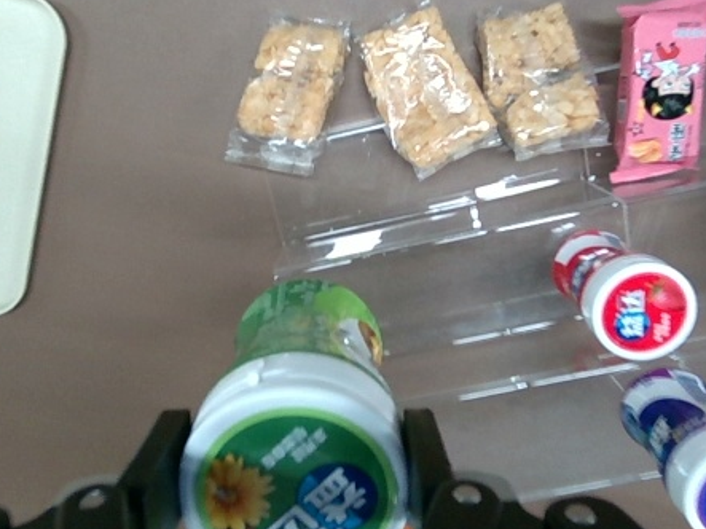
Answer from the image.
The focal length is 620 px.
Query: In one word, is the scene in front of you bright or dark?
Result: Bright
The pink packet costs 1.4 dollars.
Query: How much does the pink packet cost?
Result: 1.4 dollars
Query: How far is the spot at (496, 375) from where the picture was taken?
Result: Roughly 52.4 centimetres from the viewpoint.
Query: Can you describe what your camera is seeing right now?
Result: A green container with a white lid sits between two black gripper fingers in the foreground. Behind it is a clear plastic organizer on a brownish surface, with wrapped snacks, a pink packet and two smaller white-lidded bottles in or around it. Part of a pale tray shows at the left edge.
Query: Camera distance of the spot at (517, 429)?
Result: Roughly 53.6 centimetres.
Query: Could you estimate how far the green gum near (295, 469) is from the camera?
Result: About 13.9 centimetres.
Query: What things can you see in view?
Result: Three clear-wrapped snacks, a pink packet, three white-lidded containers, a clear plastic organizer, part of a pale tray and black gripper fingers.
